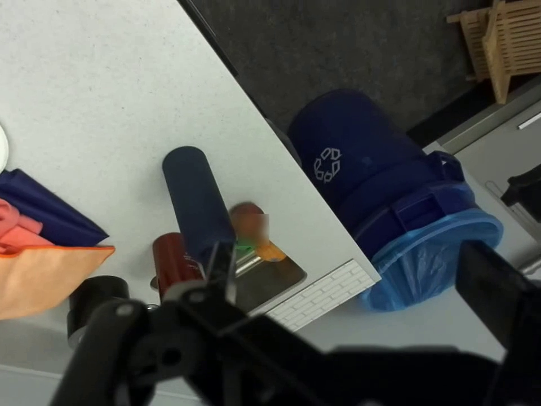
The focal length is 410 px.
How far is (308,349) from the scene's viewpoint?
88 millimetres

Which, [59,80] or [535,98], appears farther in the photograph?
[535,98]

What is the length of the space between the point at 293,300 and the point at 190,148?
2.250 ft

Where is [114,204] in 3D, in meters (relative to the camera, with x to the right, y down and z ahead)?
(-0.263, 0.003, 0.694)

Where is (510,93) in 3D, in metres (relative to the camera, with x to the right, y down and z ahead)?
(1.227, -0.558, 2.137)

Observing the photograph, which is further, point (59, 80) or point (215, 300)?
point (59, 80)

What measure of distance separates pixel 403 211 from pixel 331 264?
41.8cm

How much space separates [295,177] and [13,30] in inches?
19.88

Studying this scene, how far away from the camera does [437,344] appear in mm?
1688

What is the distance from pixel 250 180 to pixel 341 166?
92.7cm

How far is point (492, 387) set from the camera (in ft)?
0.246

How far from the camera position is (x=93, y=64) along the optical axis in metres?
0.514

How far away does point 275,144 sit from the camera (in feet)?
2.380

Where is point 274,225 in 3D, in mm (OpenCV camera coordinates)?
(9, 48, 898)

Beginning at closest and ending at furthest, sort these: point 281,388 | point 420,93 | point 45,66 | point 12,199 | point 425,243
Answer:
1. point 281,388
2. point 45,66
3. point 12,199
4. point 425,243
5. point 420,93

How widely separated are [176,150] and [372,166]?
41.24 inches

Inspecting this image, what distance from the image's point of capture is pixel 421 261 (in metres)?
1.652

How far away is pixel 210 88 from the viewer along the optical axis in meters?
0.598

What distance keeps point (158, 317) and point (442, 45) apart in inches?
84.24

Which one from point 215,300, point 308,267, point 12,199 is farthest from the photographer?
point 308,267

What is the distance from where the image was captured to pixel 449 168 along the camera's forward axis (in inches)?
63.16

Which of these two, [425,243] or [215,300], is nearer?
[215,300]

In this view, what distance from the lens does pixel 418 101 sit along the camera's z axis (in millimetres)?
2141
